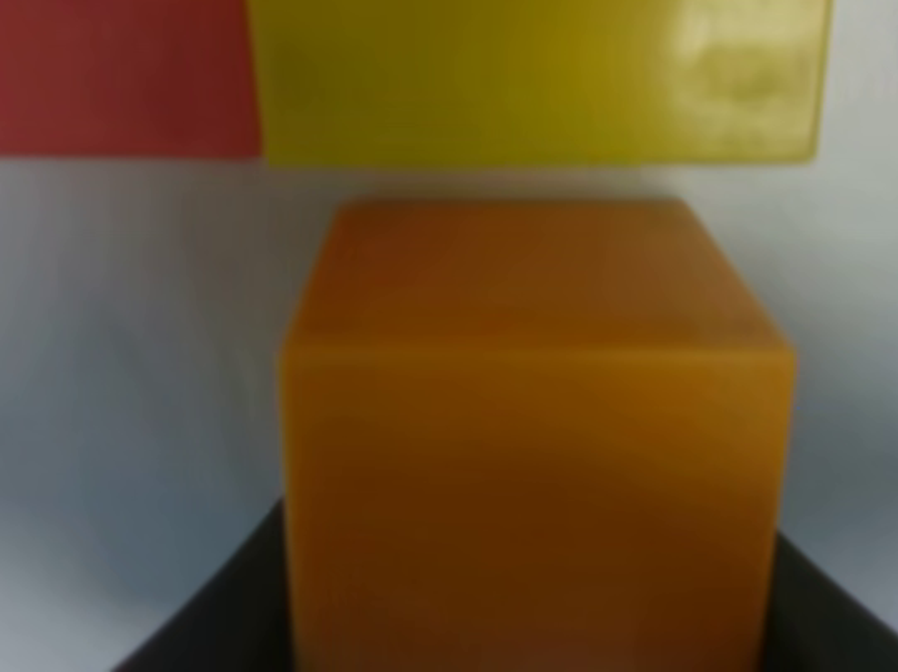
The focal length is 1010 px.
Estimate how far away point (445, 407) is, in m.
0.079
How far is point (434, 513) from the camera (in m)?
0.082
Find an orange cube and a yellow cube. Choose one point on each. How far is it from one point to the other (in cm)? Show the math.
Orange cube: at (531, 425), depth ≈ 7.9 cm
Yellow cube: at (531, 15), depth ≈ 7.1 cm
Gap across the image ≈ 3.0 cm
Depth gap = 7.9 − 7.1 = 0.8 cm
Total distance = √(gap across the image² + depth gap²) = √(3.0² + 0.8²) = 3.1 cm
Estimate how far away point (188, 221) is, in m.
0.116
